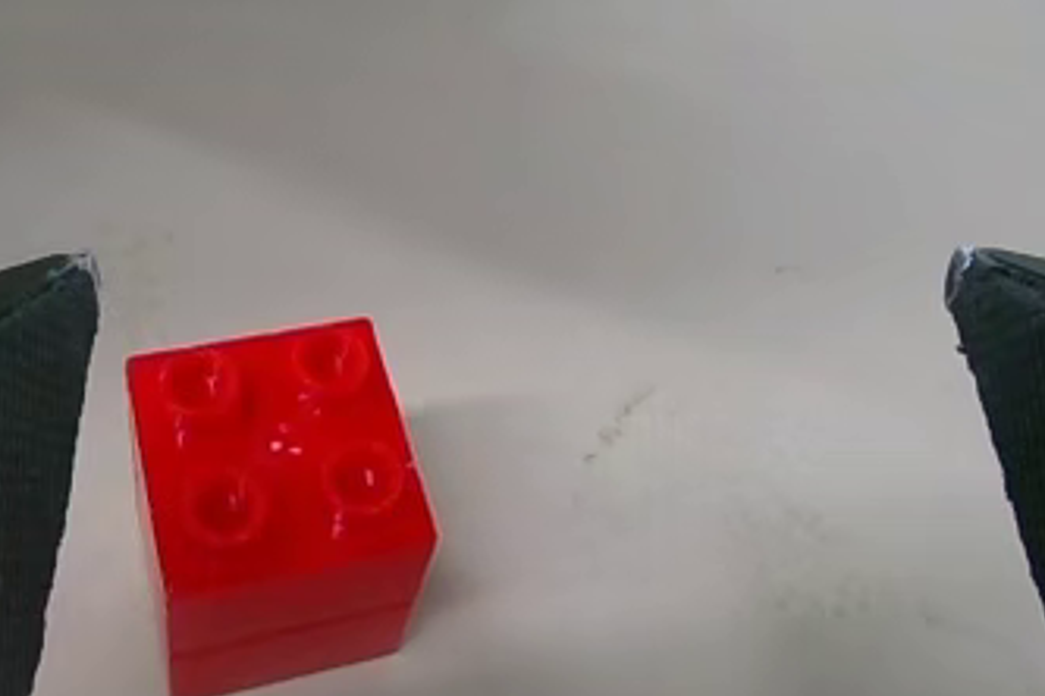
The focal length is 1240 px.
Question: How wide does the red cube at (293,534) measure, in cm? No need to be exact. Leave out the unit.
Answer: 3

